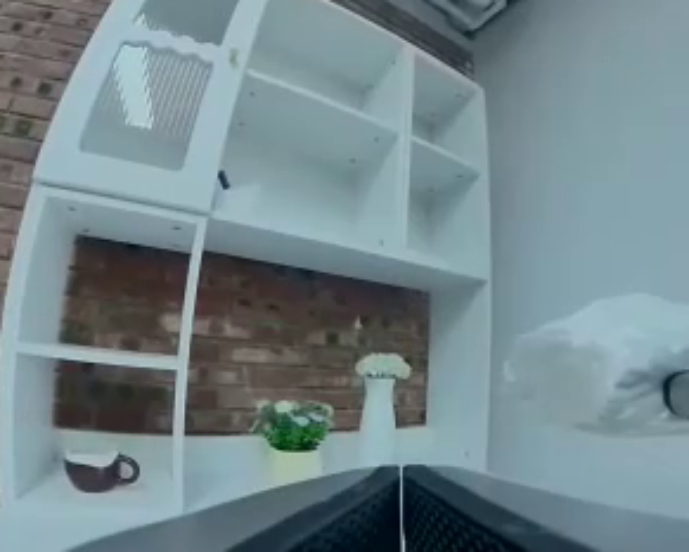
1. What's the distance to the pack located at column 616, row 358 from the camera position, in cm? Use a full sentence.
The camera is separated from the pack located at column 616, row 358 by 13.8 cm.
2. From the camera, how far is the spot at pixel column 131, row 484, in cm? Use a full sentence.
Measured from the camera, the spot at pixel column 131, row 484 is 55.6 cm away.
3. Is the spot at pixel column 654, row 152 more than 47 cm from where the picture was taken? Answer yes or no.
yes
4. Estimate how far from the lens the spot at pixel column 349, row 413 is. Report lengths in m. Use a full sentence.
The distance between the lens and the spot at pixel column 349, row 413 is 0.992 m.
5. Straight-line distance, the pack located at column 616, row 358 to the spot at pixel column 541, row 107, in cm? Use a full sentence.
The distance from the pack located at column 616, row 358 to the spot at pixel column 541, row 107 is 138.7 cm.
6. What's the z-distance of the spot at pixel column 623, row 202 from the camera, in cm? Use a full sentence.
The distance from the camera to the spot at pixel column 623, row 202 is 86.4 cm.
